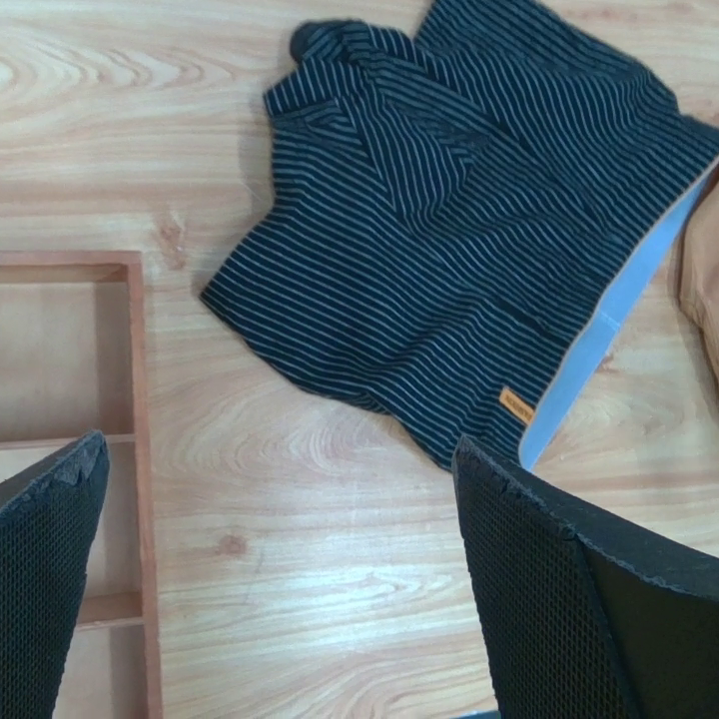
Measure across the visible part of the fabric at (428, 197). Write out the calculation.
Real size ~ 24.2 cm
Edges: (270, 90), (594, 309)
Size in pixels = sqrt((594 - 270)**2 + (309 - 90)**2) = 391 px
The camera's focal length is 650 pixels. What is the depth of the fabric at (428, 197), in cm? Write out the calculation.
Distance from the camera = focal length * real size / size in pixels = 650 * 24.2 / 391 = 40.2 cm
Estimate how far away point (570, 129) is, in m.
0.417
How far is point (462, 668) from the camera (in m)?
0.384
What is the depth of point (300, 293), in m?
0.365
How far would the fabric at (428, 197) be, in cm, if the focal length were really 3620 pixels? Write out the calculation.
Distance from the camera = focal length * real size / size in pixels = 3620 * 24.2 / 391 = 224.1 cm
